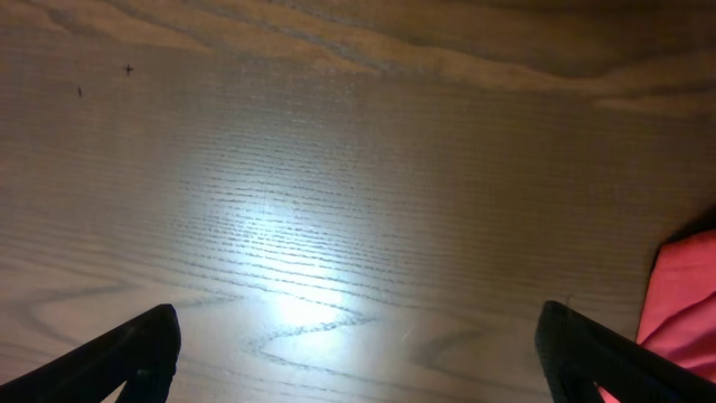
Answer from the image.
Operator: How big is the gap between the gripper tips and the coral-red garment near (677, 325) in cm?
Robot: 30.6 cm in a straight line.
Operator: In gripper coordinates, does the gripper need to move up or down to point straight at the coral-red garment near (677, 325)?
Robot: Move down.
